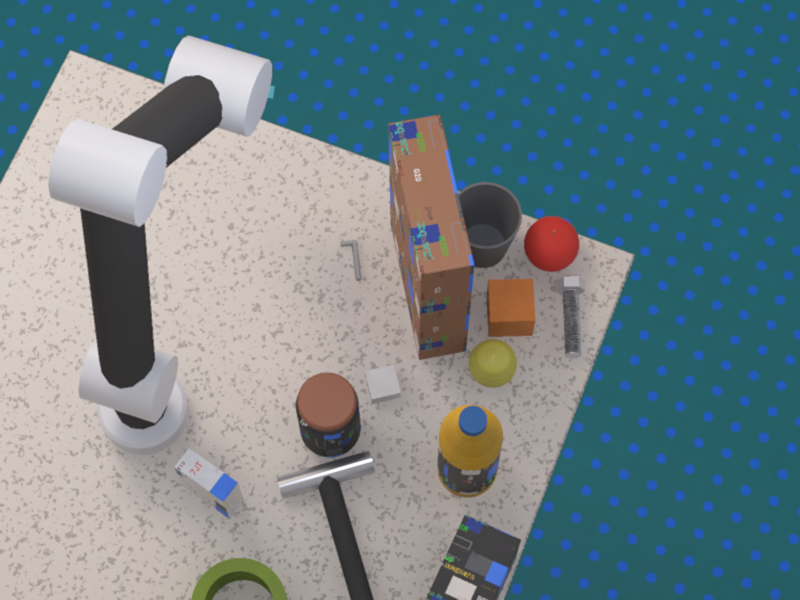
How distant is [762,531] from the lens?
3.015 meters

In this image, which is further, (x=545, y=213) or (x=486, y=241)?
(x=545, y=213)

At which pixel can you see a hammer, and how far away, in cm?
(336, 511), 204.0 cm

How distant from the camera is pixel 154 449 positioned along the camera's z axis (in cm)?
207.4

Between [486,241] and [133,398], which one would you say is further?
[486,241]

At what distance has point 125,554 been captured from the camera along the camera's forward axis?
2.049 meters

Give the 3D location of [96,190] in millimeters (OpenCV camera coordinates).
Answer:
(-277, -100, 1644)

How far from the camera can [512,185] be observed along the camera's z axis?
10.634 ft

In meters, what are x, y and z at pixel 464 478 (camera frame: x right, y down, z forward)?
(0.071, 0.197, 1.994)

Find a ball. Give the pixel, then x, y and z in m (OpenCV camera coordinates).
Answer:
[492, 363], at (0.106, 0.073, 2.070)

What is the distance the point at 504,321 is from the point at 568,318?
0.084 metres

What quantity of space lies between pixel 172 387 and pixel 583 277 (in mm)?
515

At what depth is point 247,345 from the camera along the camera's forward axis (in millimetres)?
2138

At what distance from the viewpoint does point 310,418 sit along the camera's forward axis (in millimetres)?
1986

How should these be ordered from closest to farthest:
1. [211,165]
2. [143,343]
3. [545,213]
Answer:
1. [143,343]
2. [211,165]
3. [545,213]

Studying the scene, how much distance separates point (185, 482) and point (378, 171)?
0.459 m

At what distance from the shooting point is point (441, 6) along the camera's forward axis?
11.061 ft

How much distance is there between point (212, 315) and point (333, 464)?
243 millimetres

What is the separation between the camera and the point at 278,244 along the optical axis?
7.163 ft
